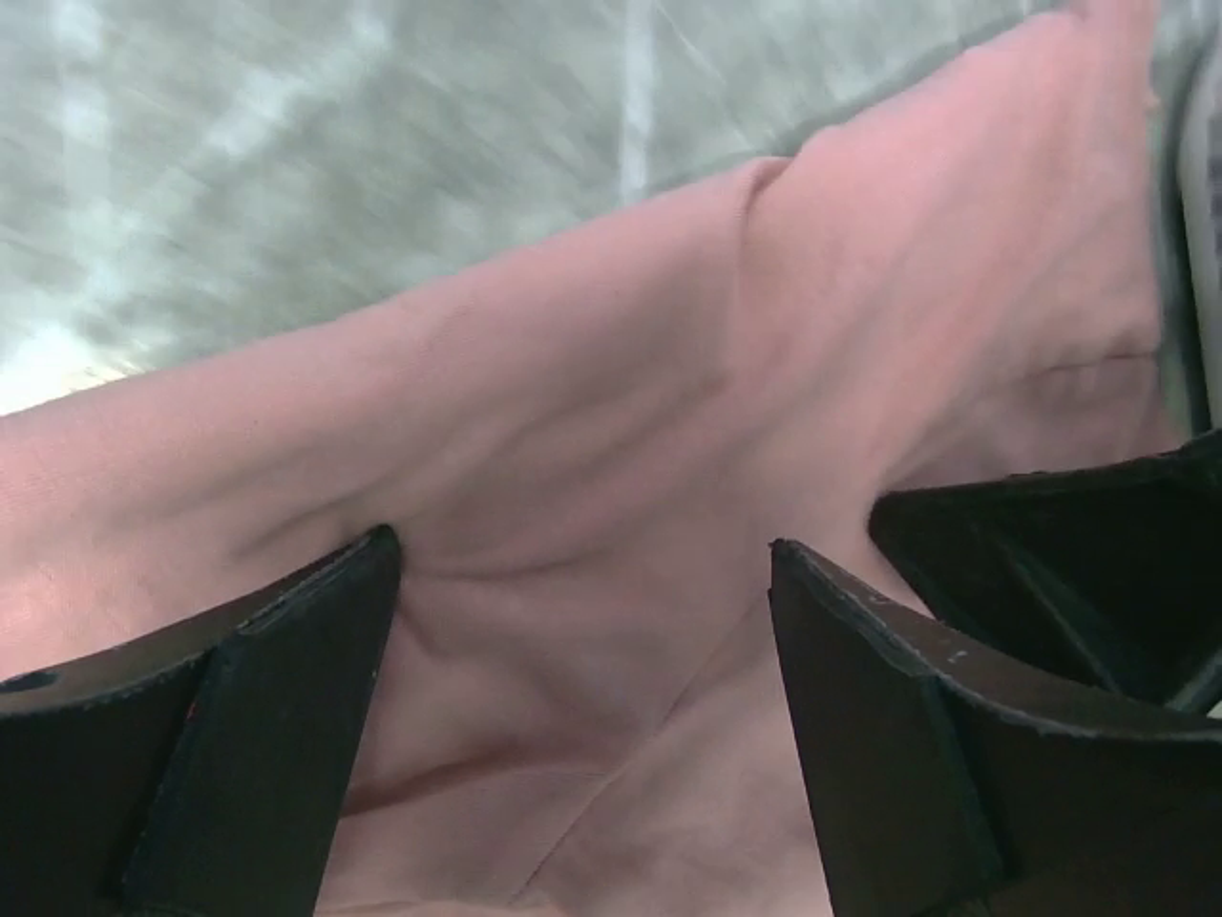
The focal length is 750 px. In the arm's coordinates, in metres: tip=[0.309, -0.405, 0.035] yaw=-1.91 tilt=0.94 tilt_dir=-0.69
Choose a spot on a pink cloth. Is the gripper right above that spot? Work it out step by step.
Pink cloth: pixel (587, 425)
Where the gripper would land: (560, 545)
Error right in the picture: about 0.004 m
Error up in the picture: about 0.026 m
Picture right, in the arm's axes = (cos(yaw), sin(yaw)) = (cos(-1.91), sin(-1.91)) = (-0.333, -0.943)
Picture up, in the arm's axes = (-sin(yaw), cos(yaw)) = (0.943, -0.333)
Move = error right * picture right + error up * picture up = 0.004 * (-0.333, -0.943) + 0.026 * (0.943, -0.333) = (0.023, -0.012) m
Goal = tip + move = (0.309, -0.405) + (0.023, -0.012) = (0.332, -0.417) m
Distance to move = sqrt(0.023^2 + (-0.012)^2) = 0.026 m
Lined up (within 0.02 m)? 0.026 >= 0.02, so no
